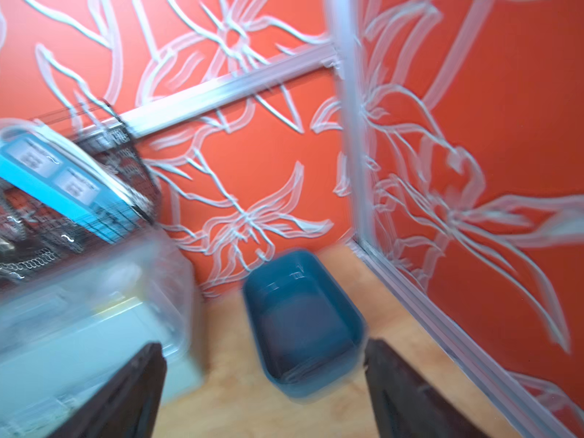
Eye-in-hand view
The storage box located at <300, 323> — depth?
46.8 cm
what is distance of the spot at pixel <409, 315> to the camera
44.9 cm
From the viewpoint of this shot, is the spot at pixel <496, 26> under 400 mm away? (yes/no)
Yes
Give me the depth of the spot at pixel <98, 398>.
6.2 cm
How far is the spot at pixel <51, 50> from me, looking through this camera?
33.2 cm
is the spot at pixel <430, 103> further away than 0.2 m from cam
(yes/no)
Yes
